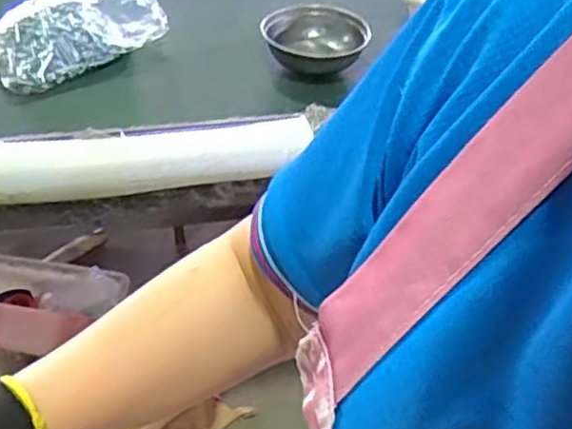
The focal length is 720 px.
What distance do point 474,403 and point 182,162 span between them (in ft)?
2.314

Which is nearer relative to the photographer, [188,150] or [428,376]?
[428,376]

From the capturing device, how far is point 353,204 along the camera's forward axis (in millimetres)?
320

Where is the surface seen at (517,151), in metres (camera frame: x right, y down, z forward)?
(0.074, -0.020, 0.231)

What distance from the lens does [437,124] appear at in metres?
0.264

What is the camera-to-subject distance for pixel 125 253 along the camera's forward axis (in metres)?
2.067

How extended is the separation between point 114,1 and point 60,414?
0.867 meters

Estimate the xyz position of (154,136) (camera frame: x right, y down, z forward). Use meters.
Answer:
(-0.164, -0.097, 0.897)

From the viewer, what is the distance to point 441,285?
0.236 meters

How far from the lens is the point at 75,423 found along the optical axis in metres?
0.365

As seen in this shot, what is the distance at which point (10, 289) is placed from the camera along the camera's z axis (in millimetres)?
1861

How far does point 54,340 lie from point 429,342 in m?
1.547

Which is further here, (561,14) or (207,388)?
(207,388)

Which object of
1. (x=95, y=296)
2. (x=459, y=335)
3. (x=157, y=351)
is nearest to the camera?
(x=459, y=335)

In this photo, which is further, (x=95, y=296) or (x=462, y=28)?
(x=95, y=296)

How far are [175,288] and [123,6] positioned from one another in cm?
85.6

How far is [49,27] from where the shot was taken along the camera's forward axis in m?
1.042

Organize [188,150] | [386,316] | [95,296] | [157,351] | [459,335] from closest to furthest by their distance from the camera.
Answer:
[459,335] → [386,316] → [157,351] → [188,150] → [95,296]

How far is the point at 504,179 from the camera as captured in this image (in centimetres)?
23.1

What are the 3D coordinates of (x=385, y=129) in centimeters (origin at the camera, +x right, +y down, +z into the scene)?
(4.1, -3.5, 29.8)

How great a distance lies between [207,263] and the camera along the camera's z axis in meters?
0.407

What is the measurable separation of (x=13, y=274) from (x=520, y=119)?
184.1cm

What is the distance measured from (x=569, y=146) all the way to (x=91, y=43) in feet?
3.079
